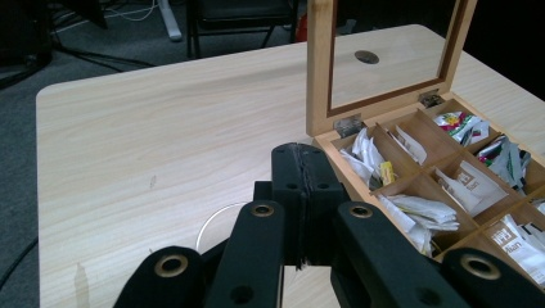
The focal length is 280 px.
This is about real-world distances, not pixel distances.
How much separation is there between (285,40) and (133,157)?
5.033ft

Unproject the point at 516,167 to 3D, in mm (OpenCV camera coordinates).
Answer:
(255, 14, 290)

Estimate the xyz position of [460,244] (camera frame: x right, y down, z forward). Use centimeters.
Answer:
(16.1, 7.7, 23.6)

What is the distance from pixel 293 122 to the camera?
0.41m

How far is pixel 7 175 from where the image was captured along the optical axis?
1020 mm

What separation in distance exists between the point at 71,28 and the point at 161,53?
598 mm

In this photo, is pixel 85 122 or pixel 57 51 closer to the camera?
pixel 85 122

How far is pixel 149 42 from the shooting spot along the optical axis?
5.423ft

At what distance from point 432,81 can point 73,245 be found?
448 mm

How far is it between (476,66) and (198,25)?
989mm

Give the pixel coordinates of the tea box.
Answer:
(442,154)

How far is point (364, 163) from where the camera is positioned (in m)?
0.28

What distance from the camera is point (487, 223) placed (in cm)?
24.7

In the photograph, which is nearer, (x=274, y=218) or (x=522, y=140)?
(x=274, y=218)

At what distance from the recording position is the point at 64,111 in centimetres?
37.5

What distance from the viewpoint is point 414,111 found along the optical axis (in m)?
0.34

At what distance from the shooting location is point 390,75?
1.056 ft

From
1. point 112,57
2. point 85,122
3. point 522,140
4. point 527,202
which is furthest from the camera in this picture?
point 112,57
